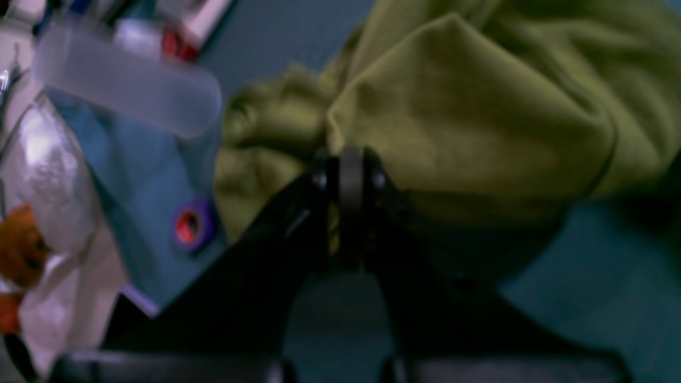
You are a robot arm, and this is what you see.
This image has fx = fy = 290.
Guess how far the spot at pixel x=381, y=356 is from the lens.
23.9 centimeters
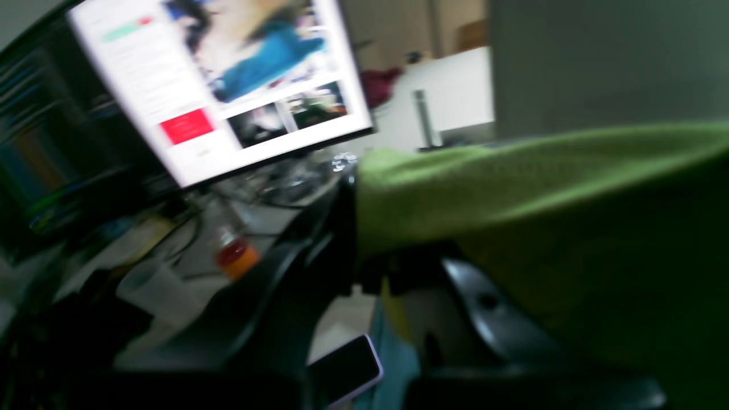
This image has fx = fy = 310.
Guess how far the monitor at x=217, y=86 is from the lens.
49.1 centimeters
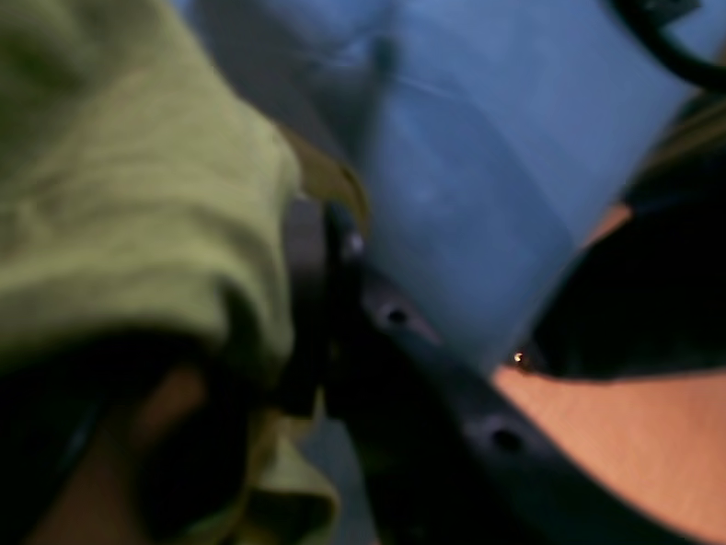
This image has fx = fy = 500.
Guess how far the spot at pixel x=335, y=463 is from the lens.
20.5 centimeters
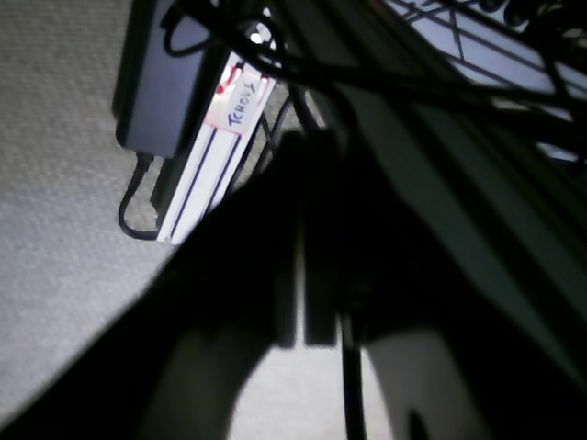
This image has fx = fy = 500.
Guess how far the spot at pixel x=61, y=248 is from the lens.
76.4 centimeters
